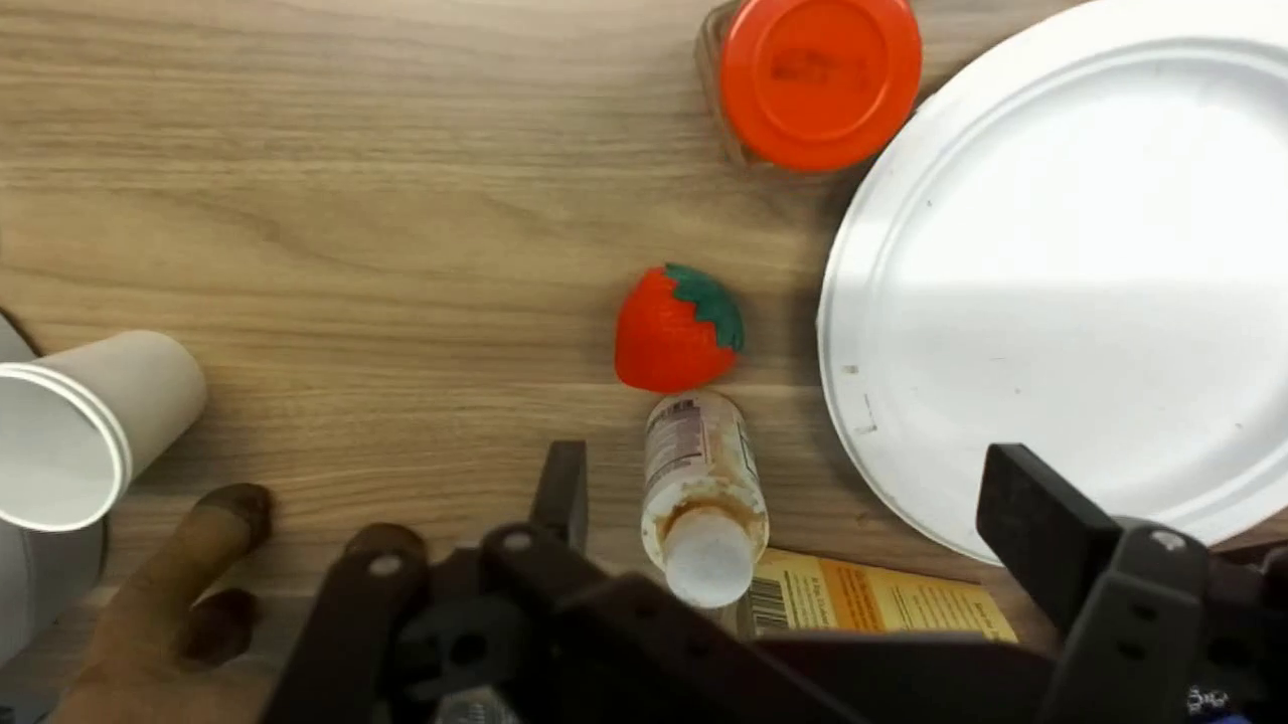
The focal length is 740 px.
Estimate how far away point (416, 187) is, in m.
0.278
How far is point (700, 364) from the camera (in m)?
0.256
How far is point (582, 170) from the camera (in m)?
0.273
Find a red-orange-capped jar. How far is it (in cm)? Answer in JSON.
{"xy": [807, 61], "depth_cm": 15.9}
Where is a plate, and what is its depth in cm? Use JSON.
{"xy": [1053, 310], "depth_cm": 28.4}
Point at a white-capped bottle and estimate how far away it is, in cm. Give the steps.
Pixel: (704, 526)
Edges: (642, 513), (759, 486)
Apparent size = √((759 − 642)² + (513 − 486)²) = 120 px
Actual size ≈ 3.9 cm
Distance = focal length × actual size ÷ apparent size = 740 × 3.9 ÷ 120 = 24.1 cm
